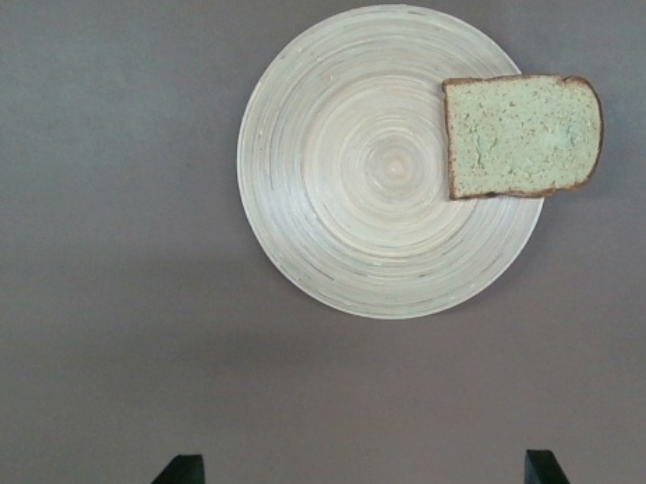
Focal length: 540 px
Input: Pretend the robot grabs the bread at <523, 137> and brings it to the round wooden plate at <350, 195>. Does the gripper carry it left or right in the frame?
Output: left
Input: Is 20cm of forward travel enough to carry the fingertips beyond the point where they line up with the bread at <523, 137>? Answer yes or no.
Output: No
